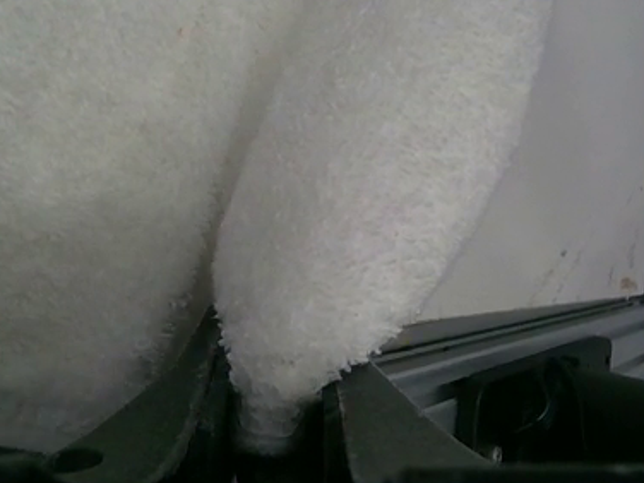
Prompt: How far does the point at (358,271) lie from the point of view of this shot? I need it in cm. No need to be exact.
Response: 12 cm

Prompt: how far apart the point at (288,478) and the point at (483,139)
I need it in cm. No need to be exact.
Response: 8 cm

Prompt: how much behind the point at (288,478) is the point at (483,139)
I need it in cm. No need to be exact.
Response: 2 cm

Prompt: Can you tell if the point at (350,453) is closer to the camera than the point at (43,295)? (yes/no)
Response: Yes

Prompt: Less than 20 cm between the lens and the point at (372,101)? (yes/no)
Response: Yes

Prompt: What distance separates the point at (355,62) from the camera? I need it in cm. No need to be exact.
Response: 13 cm

